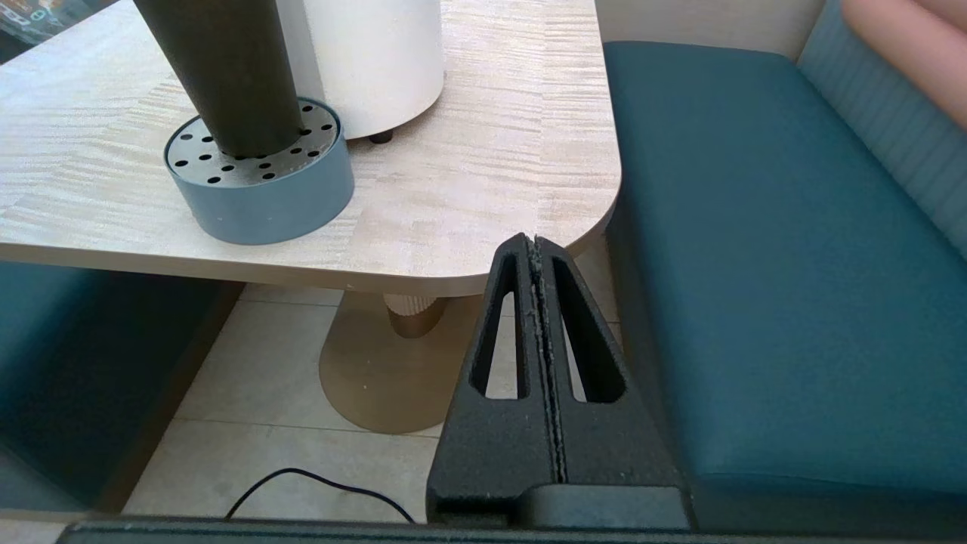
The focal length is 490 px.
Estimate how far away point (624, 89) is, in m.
1.134
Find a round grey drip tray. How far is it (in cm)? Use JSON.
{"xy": [263, 199], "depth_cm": 31.6}
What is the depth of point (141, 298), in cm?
86.4
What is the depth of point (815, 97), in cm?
110.5
